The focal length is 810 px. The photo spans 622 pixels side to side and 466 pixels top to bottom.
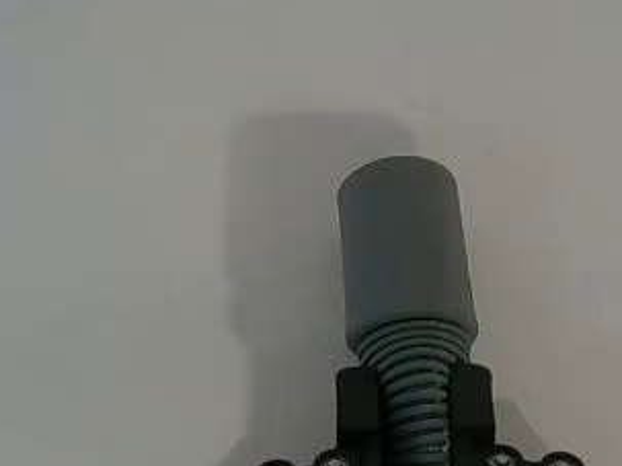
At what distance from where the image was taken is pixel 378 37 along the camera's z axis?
22.9cm

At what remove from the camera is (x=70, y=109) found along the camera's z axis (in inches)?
9.08

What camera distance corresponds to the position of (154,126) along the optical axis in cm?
22.6

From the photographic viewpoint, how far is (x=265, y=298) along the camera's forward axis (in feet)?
0.659

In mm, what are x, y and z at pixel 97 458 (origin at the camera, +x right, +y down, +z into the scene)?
(-49, 52, 187)

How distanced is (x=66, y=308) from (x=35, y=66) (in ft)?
0.248

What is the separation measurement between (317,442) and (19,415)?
7.1cm

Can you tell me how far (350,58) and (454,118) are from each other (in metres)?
0.034

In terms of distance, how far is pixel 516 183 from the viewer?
20.5 cm

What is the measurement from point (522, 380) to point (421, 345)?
0.108 ft

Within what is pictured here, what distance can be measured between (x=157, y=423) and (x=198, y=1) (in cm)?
12.3

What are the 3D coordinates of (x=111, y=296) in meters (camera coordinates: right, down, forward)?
(-0.049, 0.016, 0.206)

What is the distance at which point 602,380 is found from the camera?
182 millimetres

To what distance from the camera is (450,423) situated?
0.155m

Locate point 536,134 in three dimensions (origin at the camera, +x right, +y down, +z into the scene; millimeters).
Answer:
(60, -26, 211)

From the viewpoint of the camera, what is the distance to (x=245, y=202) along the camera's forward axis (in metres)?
0.213

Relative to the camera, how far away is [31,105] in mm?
232

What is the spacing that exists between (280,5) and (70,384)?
0.395 feet
